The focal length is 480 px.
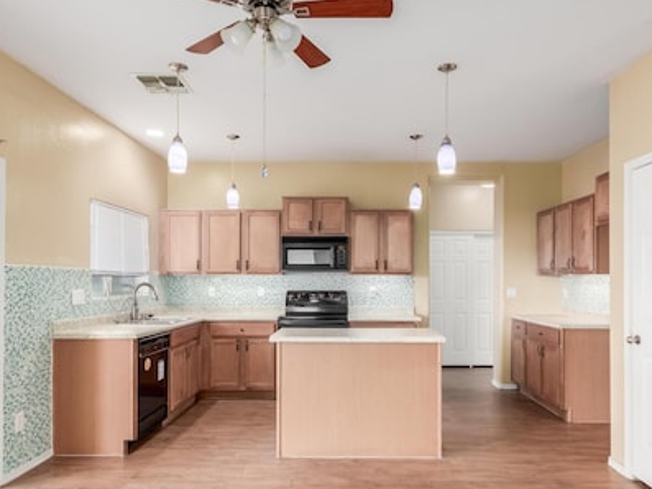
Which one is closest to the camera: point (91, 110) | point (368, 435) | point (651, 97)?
point (651, 97)

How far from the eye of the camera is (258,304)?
581cm

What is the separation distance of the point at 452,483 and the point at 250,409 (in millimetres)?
2385

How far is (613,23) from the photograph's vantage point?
2622mm

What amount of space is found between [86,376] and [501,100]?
12.4 ft

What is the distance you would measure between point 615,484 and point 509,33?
284 centimetres

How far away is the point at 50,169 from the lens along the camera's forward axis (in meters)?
3.60

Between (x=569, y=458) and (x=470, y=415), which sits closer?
(x=569, y=458)

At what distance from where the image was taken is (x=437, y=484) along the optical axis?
299cm

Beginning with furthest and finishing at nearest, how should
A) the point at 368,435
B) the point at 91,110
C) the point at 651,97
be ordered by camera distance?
the point at 91,110, the point at 368,435, the point at 651,97

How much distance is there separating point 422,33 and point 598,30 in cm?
96

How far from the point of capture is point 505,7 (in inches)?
97.9

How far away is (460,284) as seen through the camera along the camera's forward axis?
277 inches

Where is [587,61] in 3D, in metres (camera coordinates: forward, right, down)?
(3.06, 1.65, -1.15)

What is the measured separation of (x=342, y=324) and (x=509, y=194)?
2507 mm

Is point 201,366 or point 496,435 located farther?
point 201,366

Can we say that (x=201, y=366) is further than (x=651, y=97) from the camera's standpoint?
Yes

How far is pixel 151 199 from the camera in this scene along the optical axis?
5.46 meters

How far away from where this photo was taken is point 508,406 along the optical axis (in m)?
4.84

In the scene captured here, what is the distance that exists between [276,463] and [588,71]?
3409 millimetres

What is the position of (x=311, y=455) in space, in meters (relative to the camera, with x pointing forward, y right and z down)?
(3.46, -0.10, 1.54)

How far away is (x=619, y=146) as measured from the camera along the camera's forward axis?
3250 mm

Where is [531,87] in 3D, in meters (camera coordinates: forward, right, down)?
(3.51, 1.48, -1.13)
